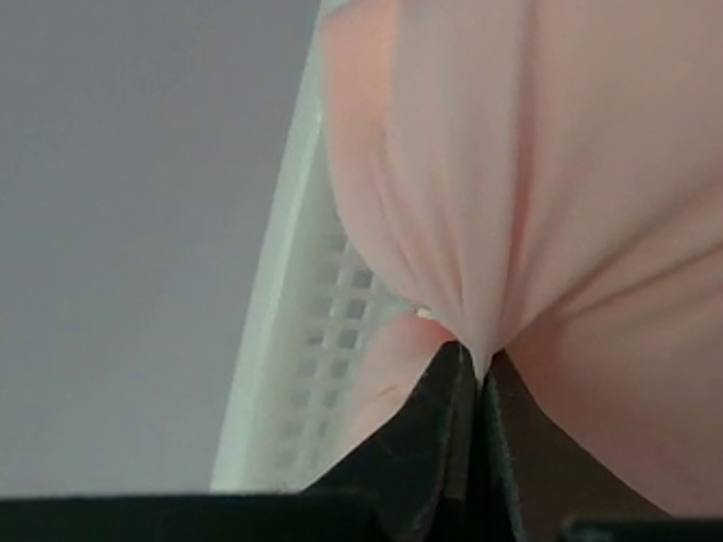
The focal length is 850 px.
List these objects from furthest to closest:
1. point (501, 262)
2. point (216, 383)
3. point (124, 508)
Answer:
1. point (216, 383)
2. point (501, 262)
3. point (124, 508)

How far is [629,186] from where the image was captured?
0.158 metres

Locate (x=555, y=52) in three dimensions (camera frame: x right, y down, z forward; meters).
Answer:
(0.037, -0.042, 0.158)

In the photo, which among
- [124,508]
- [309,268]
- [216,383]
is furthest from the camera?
[216,383]

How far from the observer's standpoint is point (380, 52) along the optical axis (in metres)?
0.169

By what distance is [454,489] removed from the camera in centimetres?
8.7

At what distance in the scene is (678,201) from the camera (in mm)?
160

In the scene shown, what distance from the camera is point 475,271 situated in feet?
0.493

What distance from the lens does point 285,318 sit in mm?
291

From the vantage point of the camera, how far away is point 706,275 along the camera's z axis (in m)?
0.164

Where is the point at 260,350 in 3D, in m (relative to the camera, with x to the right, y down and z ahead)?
(-0.033, 0.026, 0.292)

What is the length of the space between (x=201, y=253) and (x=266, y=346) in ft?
0.182

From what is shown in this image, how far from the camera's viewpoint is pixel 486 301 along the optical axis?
0.149 meters

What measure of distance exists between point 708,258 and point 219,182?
0.663 feet

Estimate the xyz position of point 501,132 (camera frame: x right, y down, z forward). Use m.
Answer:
(0.026, -0.025, 0.154)

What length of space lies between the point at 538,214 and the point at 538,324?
2.1 cm

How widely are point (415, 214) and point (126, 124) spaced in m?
0.173

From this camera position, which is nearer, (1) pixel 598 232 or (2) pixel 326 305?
(1) pixel 598 232

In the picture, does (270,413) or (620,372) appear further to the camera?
(270,413)

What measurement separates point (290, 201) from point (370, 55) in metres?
0.115

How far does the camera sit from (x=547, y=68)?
15.7 centimetres

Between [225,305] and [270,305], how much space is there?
0.179 feet

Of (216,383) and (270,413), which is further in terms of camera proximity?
(216,383)
